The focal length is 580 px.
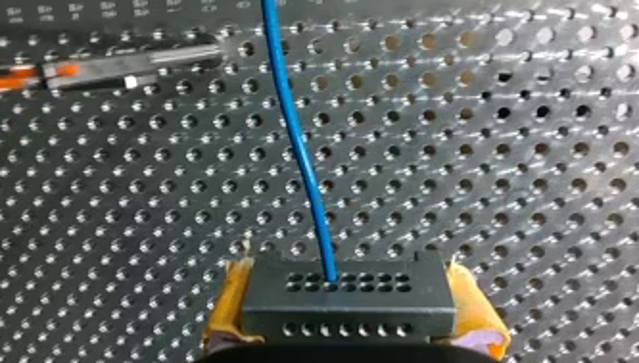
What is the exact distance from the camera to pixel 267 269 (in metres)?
0.124

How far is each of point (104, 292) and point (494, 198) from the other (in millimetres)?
261

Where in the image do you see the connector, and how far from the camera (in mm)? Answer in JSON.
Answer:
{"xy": [348, 294], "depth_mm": 114}

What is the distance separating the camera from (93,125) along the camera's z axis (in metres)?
0.362

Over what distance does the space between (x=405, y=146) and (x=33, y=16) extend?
23.0 centimetres

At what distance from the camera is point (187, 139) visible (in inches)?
13.80

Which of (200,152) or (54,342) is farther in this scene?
(54,342)

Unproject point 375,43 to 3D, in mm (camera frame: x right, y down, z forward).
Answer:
(30, -75, 314)

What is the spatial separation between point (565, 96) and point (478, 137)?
0.048 metres

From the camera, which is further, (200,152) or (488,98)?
(200,152)

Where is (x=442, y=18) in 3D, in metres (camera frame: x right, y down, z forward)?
(0.064, -0.085, 0.304)

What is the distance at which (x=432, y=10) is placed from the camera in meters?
0.304

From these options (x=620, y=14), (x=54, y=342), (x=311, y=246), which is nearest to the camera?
(x=620, y=14)

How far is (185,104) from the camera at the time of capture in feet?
1.131

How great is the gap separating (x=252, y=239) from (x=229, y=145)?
0.198ft

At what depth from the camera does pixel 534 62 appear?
30.1cm

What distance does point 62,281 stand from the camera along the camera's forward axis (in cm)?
39.6

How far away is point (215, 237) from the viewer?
36.5 centimetres

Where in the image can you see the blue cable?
(290, 118)
